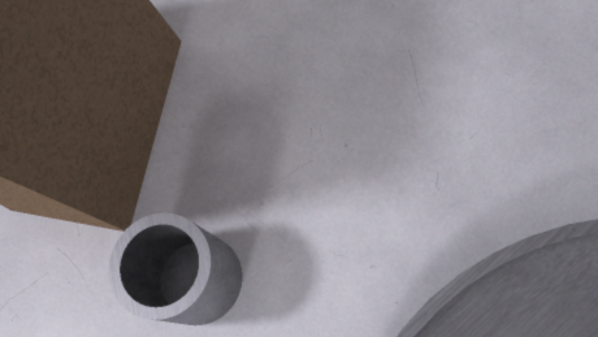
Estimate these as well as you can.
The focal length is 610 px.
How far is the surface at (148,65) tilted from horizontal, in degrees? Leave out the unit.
90
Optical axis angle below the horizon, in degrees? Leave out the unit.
68
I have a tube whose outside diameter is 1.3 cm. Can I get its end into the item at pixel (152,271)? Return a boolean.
true
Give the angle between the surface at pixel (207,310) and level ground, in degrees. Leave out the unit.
89
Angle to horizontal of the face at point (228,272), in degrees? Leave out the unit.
89
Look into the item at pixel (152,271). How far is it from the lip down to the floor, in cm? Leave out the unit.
3.1
